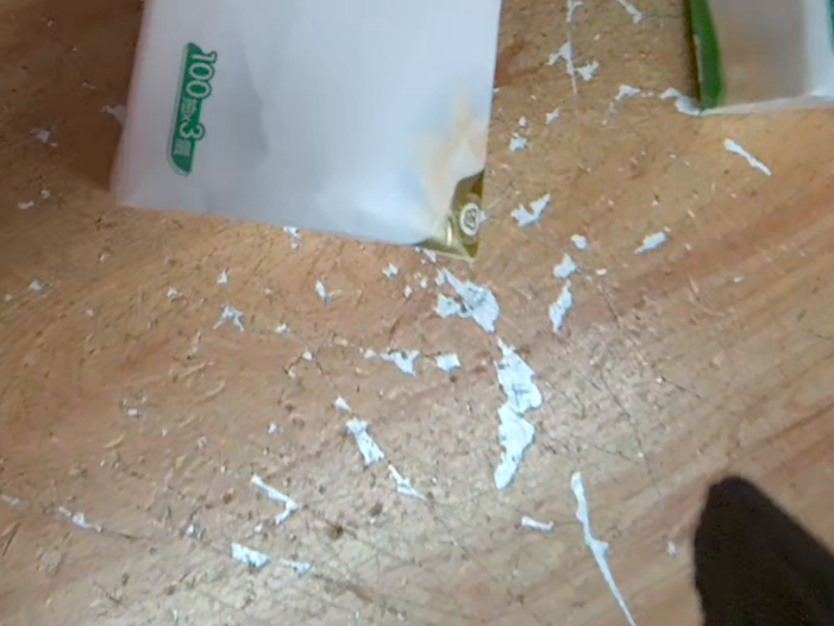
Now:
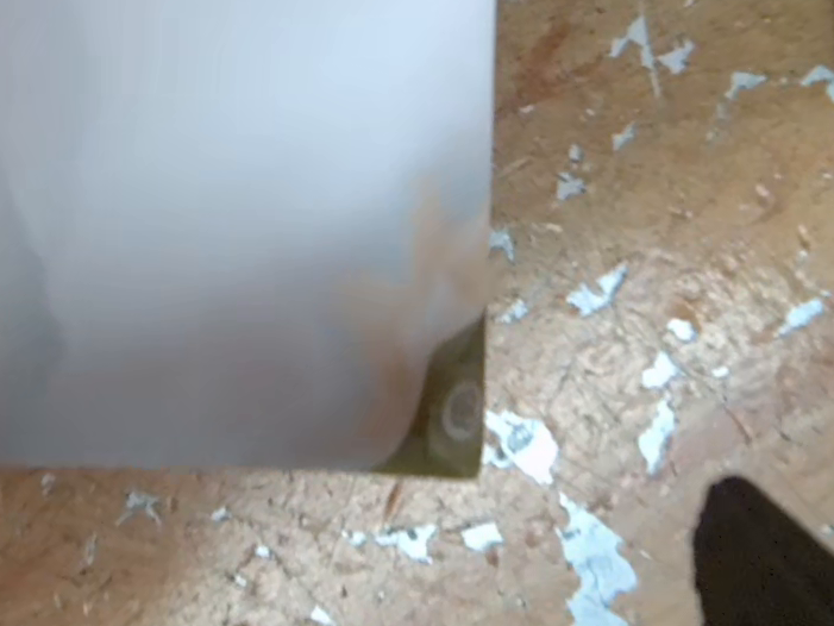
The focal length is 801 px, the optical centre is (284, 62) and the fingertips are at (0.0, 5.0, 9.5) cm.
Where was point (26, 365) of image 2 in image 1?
[246, 156]
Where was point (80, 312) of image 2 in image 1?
[278, 131]
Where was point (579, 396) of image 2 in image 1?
[514, 278]
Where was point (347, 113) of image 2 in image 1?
[422, 45]
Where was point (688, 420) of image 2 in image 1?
[579, 301]
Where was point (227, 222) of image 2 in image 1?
[358, 94]
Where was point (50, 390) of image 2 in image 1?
[257, 172]
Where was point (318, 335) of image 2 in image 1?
[401, 161]
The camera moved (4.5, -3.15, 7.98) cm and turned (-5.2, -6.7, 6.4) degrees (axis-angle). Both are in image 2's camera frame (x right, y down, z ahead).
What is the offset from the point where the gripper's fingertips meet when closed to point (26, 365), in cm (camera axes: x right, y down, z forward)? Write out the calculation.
Match in image 1: (246, 156)
Lens distortion: small
Corrected for the turn = (246, 156) rotated by (5.2, 6.7, -6.4) degrees = (346, 81)
Disparity in x = 346 - 26 = 320 px
Pixels from centre = 346 - 284 = 62 px
Depth = (focal length * move right - pixels from centre * move ahead) / disparity = (801 * 4.5 - 62 * 7.98) / 320 = (3604.5 - 494.76) / 320 = 3109.74 / 320 = 9.7 cm
Right of the camera ≈ -3.1 cm
Down from the camera ≈ 3.4 cm
From the fingertips = (right, down, depth) - fingertips = (-3.1, 3.4, 9.7) - (0.0, 5.0, 9.5) = (-3.1, -1.6, 0.2) cm
Would the fingertips close on that exact spot? maybe
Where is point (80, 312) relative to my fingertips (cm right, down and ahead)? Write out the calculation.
Match in image 1: (278, 131)
Lens distortion: small
Corrected for the turn = (278, 131) rotated by (5.2, 6.7, -6.4) degrees = (375, 53)
Disparity in x = 375 - 80 = 295 px
Pixels from centre = 375 - 284 = 91 px
Depth = (focal length * move right - pixels from centre * move ahead) / disparity = (801 * 4.5 - 91 * 7.98) / 295 = (3604.5 - 726.18) / 295 = 2878.32 / 295 = 9.8 cm
Right of the camera ≈ -2.5 cm
Down from the camera ≈ 2.8 cm
From the fingertips = (right, down, depth) - fingertips = (-2.5, 2.8, 9.8) - (0.0, 5.0, 9.5) = (-2.5, -2.2, 0.3) cm
Would the fingertips close on that exact spot? no
